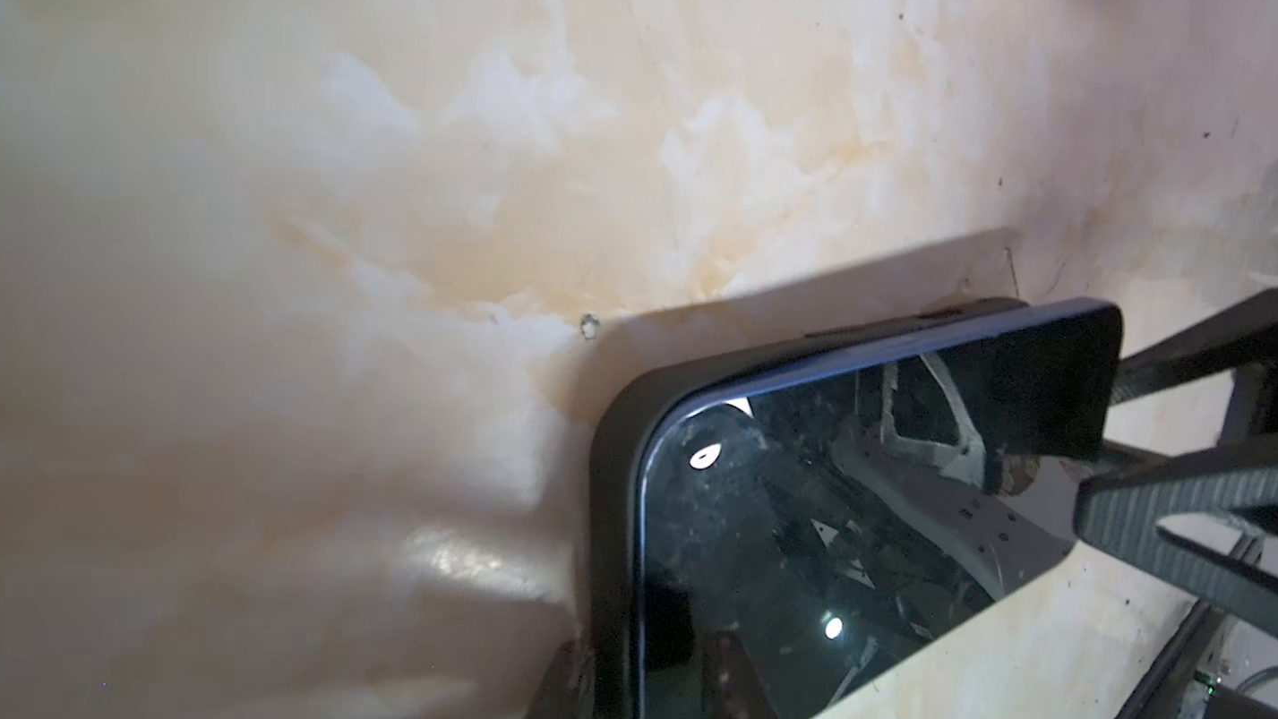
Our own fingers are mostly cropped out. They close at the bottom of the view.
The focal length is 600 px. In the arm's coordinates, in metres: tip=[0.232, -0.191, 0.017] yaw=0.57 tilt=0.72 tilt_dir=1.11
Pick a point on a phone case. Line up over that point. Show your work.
Phone case: pixel (610, 548)
Going straight down, the gripper lands at: (641, 682)
Gap right in the image ≈ -0.004 m
Gap up in the image ≈ 0.022 m
Image right, in the arm's axes = (cos(yaw), sin(yaw)) = (cos(0.57), sin(0.57)) = (0.842, 0.540)
Image up, in the arm's axes = (-sin(yaw), cos(yaw)) = (-0.540, 0.842)
Move = gap right × image right + gap up × image up = -0.004 × (0.842, 0.540) + 0.022 × (-0.540, 0.842) = (-0.015, 0.016) m
Goal = tip + move = (0.232, -0.191) + (-0.015, 0.016) = (0.217, -0.175) m
Length of the move = √((-0.015)² + 0.016²) = 0.022 m
Lined up to begin with (within 0.02 m)? 0.022 ≥ 0.02, so no
